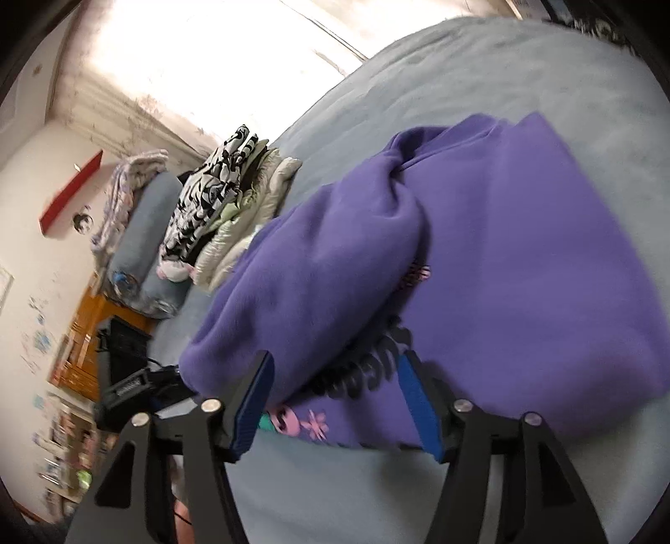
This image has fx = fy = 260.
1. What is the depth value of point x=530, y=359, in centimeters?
about 9.6cm
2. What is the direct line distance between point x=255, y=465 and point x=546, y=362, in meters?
about 0.261m
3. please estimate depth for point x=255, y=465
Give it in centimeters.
about 20.5cm
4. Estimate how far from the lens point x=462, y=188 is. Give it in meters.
about 0.161m
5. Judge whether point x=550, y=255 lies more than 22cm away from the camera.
no
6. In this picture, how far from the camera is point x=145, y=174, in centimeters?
about 88.2cm
